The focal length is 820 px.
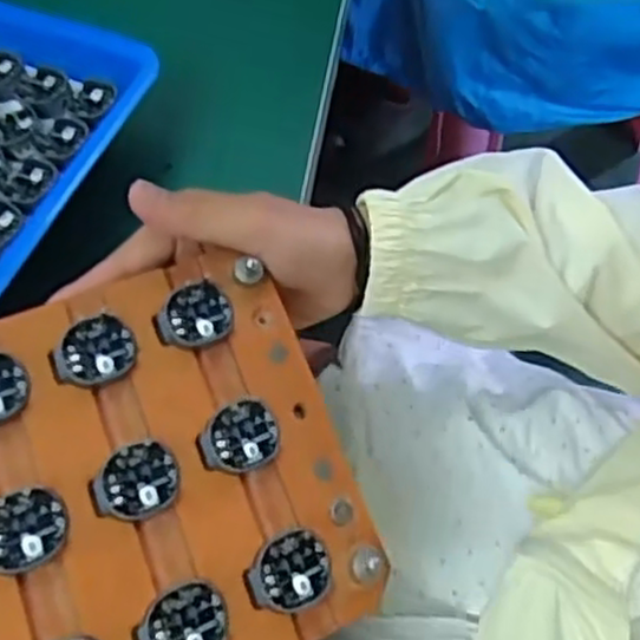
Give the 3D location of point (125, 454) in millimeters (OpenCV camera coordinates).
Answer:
(-70, 46, 322)

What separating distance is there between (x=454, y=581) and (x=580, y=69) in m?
0.46

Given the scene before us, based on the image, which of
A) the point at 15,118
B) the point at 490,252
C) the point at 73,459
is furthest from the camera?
the point at 15,118

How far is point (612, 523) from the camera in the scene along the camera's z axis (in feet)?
1.31

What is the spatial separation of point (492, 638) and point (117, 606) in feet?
0.59

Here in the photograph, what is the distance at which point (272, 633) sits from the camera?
12.56 inches

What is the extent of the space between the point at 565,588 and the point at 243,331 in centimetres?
18.8

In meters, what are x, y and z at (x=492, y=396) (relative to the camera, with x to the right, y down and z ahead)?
(0.101, 0.041, 0.490)

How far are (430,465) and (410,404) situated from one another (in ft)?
0.12

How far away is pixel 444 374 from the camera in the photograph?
0.50 m

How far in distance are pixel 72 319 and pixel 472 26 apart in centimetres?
47.5

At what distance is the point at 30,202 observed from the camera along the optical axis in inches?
15.46

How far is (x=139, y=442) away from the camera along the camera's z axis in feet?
1.06

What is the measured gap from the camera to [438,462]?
456 mm

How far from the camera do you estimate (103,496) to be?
0.32 m

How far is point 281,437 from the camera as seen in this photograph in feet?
1.11

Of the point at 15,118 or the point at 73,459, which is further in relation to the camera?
the point at 15,118

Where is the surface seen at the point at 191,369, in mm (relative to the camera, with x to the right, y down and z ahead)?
(-50, 17, 338)

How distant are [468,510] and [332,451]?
0.14m

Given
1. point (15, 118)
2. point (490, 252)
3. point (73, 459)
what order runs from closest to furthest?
point (73, 459), point (490, 252), point (15, 118)

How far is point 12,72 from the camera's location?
1.406 ft

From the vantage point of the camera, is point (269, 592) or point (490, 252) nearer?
point (269, 592)
